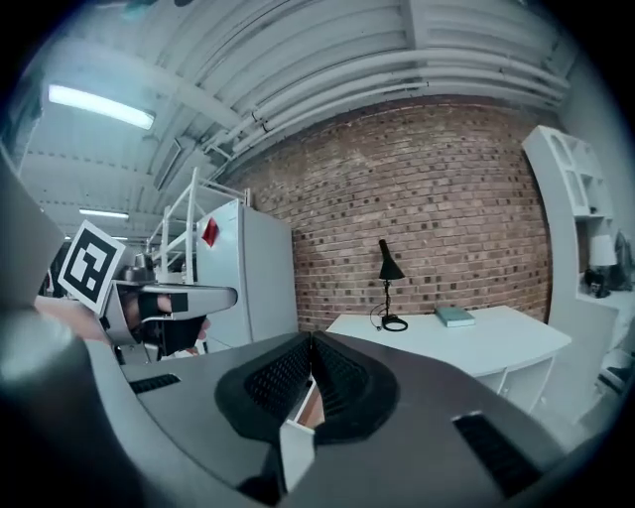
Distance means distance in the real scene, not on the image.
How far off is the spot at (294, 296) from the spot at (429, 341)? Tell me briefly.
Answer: Around 912 millimeters, point to point.
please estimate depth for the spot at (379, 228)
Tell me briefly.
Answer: Looks like 953 millimeters.
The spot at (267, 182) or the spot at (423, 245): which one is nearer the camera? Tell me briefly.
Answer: The spot at (423, 245).
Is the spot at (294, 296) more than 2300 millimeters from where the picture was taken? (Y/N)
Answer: N
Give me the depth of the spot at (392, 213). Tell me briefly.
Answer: About 914 millimeters.
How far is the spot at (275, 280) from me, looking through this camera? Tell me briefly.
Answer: Looks like 942 millimeters.
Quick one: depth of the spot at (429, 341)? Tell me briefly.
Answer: 515 millimeters.
